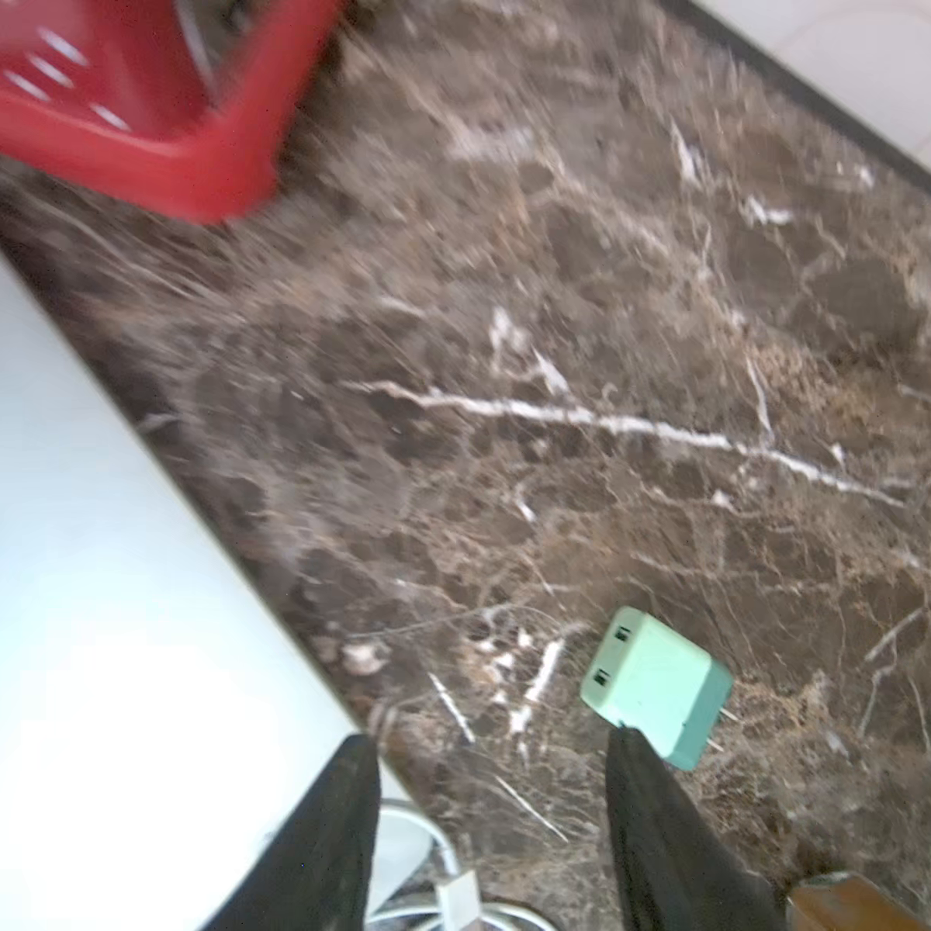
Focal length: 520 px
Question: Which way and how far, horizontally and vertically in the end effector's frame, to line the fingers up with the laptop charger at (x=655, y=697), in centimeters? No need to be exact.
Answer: 6 to the right and 8 down

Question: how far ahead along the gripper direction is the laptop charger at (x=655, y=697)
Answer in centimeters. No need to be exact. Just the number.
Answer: 8

